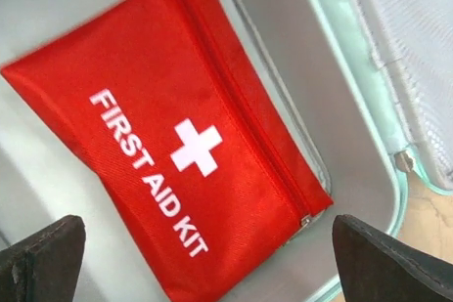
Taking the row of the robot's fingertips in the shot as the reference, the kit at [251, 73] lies above it.
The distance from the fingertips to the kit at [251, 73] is 16.1 cm.
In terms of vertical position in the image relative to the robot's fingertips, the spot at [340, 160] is further up.
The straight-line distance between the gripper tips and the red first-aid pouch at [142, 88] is 13.5 cm.
